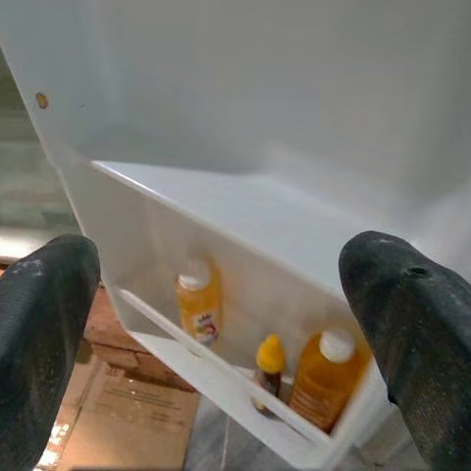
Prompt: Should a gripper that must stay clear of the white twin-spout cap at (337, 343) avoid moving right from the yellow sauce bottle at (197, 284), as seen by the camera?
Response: yes

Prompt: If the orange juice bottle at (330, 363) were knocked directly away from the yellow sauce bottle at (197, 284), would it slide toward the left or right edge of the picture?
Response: right

